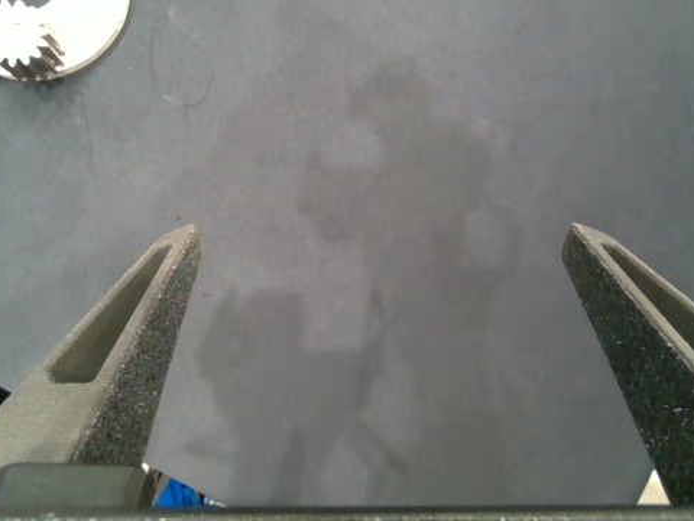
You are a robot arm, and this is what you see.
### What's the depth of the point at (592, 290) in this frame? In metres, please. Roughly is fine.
about 0.11 m

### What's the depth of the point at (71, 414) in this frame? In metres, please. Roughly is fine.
about 0.07 m

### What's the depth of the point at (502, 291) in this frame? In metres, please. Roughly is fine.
about 0.37 m

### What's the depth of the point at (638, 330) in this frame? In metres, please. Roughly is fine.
about 0.09 m

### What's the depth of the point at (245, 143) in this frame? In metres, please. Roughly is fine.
about 0.34 m

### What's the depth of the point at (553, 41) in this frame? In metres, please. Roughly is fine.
about 0.38 m

